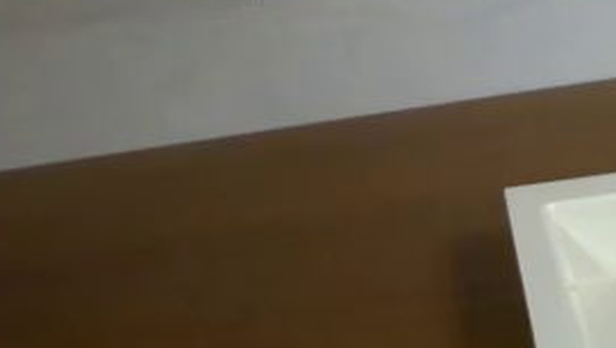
Prompt: Guess how far the spot at [573, 3] is from the lens. Tell me briefly.
Response: Roughly 556mm.

Prompt: Tell me the distance from the camera to the spot at [314, 153]. Tell me briefly.
Response: The camera is 583mm from the spot at [314, 153].

Prompt: Who's farther from the camera here, the spot at [35, 283] or the spot at [289, 46]? Tell me briefly.
Response: Farther: the spot at [289, 46]

Prompt: From the viewpoint of this shot, is the spot at [242, 258] under 200mm away?
Response: no

Prompt: From this vantage point, how far off is the spot at [242, 96]? Tell me briefly.
Response: 633mm, roughly.

Prompt: For this image, determine the depth of the spot at [232, 42]. Tell me briefly.
Response: Looks like 613mm.

Prompt: If you stretched a string from the spot at [289, 46] straight to the spot at [35, 283], how long would it be? Tell me briefly.
Response: That's roughly 253mm.

